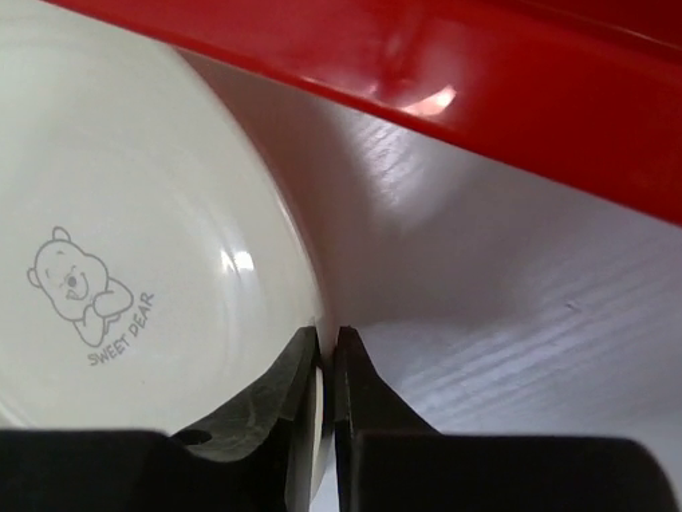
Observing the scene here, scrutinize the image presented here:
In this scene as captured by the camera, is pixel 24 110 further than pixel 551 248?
Yes

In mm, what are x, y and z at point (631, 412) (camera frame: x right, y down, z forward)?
(79, 42, 138)

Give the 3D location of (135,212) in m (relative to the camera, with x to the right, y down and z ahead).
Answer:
(-0.063, -0.013, 0.163)

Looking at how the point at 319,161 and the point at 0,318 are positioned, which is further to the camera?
the point at 0,318

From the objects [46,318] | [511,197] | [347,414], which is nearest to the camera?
[347,414]

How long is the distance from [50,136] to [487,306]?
14.1 cm

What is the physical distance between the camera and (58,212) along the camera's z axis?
0.17 meters

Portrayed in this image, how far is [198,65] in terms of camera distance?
144 millimetres

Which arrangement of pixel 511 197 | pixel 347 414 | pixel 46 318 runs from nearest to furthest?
pixel 347 414 < pixel 511 197 < pixel 46 318

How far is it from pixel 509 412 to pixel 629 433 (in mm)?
32

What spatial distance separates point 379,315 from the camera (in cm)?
15.2

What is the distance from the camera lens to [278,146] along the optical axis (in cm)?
14.5

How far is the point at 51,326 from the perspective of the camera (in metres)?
0.19

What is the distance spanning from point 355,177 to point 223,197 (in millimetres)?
40

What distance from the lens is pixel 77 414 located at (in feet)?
0.66

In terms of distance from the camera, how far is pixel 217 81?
0.473 feet

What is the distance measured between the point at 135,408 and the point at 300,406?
125mm

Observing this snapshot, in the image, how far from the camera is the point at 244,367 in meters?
0.17

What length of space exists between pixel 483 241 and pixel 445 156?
24 millimetres

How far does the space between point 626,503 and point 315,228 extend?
124 mm

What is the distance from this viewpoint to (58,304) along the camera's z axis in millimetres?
187

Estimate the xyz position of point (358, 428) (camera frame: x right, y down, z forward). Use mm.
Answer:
(3, 26, 78)
